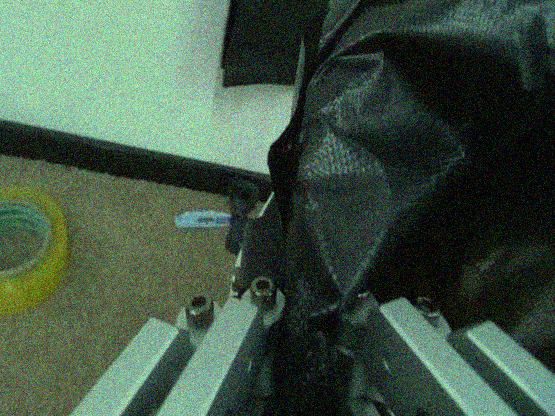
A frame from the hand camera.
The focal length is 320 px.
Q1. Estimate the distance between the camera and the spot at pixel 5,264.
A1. 390mm

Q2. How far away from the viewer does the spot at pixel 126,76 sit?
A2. 431mm

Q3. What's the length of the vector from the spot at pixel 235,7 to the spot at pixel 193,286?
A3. 307mm

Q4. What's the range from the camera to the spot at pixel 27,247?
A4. 408mm

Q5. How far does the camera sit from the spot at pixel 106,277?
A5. 442mm

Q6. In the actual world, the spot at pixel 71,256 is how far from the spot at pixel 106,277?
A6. 55mm

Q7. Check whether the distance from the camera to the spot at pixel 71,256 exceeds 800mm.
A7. nope

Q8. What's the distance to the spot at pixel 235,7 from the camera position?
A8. 367mm

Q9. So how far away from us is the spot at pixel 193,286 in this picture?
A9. 491mm

